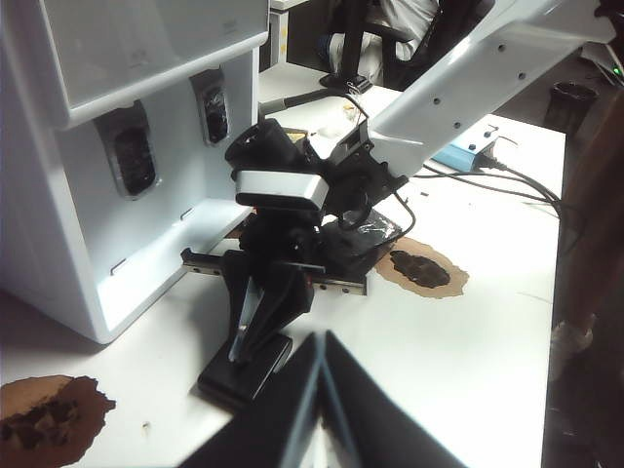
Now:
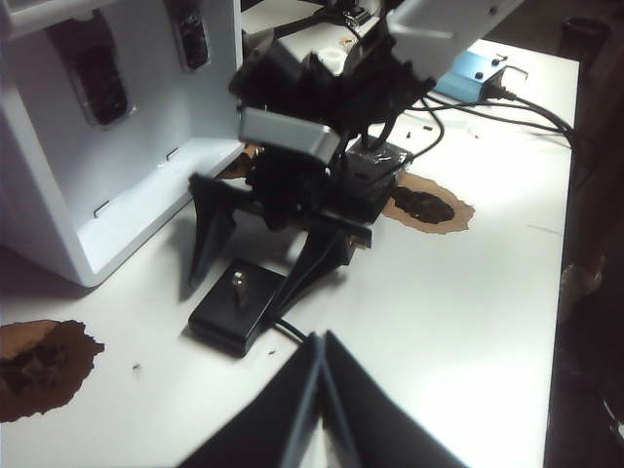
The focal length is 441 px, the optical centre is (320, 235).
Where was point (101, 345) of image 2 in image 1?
[113, 402]
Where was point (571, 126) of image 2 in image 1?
[559, 196]
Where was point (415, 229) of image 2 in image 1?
[413, 292]
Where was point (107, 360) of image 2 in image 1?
[118, 417]
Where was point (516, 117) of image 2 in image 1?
[506, 187]
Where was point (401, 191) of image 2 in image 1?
[399, 254]
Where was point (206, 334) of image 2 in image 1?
[214, 395]
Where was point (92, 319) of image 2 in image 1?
[104, 375]
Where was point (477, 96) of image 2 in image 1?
[470, 165]
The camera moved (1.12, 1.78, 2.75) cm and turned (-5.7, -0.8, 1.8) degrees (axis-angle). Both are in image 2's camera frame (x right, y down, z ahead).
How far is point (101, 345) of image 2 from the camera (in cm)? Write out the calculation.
Match in image 1: (113, 402)
Lens distortion: small
Without the rotation = (113, 402) rotated by (5.7, 0.8, -1.8) degrees = (131, 359)
Disparity in x = 131 - 101 = 30 px
Pixels from centre = 131 - 320 = -189 px
Depth = (focal length * move right - pixels from centre * move ahead) / disparity = (441 * 1.12 - (-189) * 2.75) / 30 = (493.92 - (-519.75)) / 30 = 1013.67 / 30 = 33.8 cm
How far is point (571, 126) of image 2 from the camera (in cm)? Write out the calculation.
Match in image 1: (559, 196)
Lens distortion: small
Without the rotation = (559, 196) rotated by (5.7, 0.8, -1.8) degrees = (569, 143)
Disparity in y = 143 - 126 = 17 px
Pixels from centre = 143 - 235 = -92 px
Depth = (focal length * move down - pixels from centre * move ahead) / disparity = (441 * 1.78 - (-92) * 2.75) / 17 = (784.98 - (-253)) / 17 = 1037.98 / 17 = 61.1 cm
